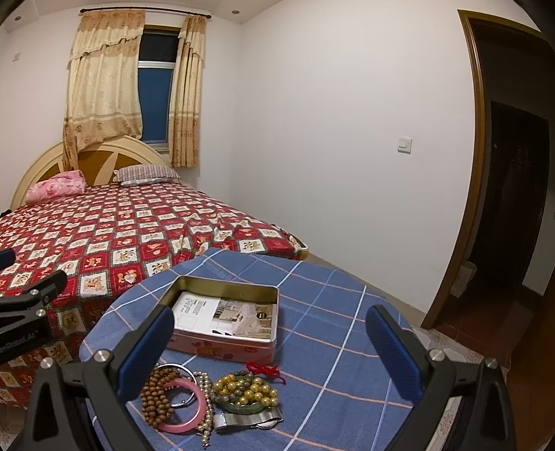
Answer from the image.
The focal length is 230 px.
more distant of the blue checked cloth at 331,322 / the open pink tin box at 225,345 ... blue checked cloth
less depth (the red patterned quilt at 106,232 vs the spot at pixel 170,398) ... spot at pixel 170,398
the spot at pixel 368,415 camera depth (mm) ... 202
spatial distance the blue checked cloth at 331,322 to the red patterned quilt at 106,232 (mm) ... 825
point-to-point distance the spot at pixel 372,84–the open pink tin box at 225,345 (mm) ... 1635
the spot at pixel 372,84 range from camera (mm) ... 1237
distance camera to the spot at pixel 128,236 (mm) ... 662
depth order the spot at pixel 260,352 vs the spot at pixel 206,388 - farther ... spot at pixel 260,352
